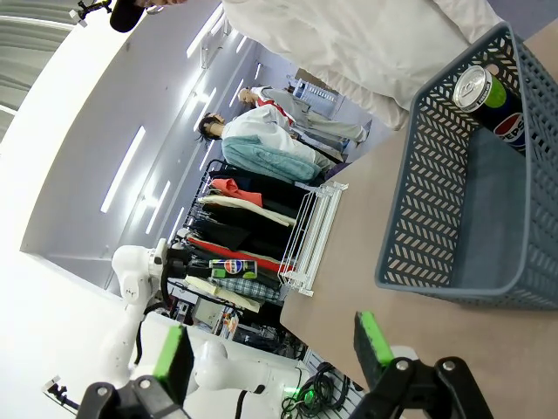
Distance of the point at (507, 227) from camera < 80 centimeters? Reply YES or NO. YES
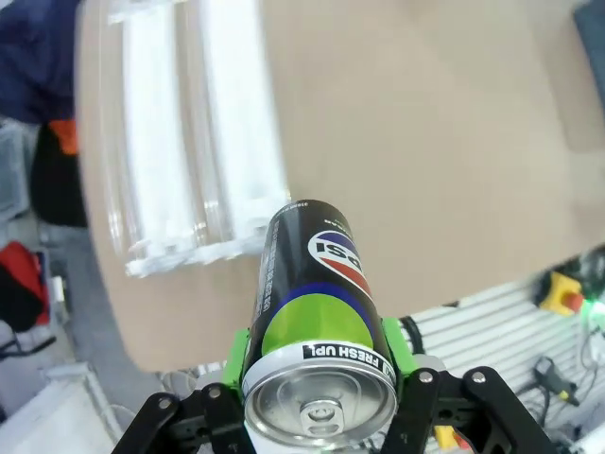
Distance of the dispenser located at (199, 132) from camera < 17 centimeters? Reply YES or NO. NO
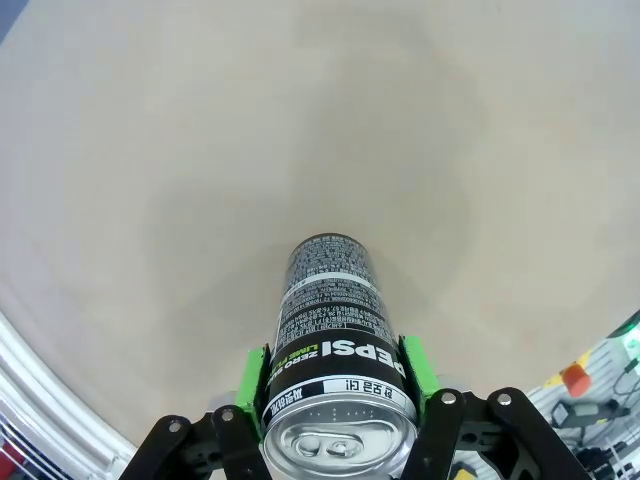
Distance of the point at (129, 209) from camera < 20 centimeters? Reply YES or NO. NO
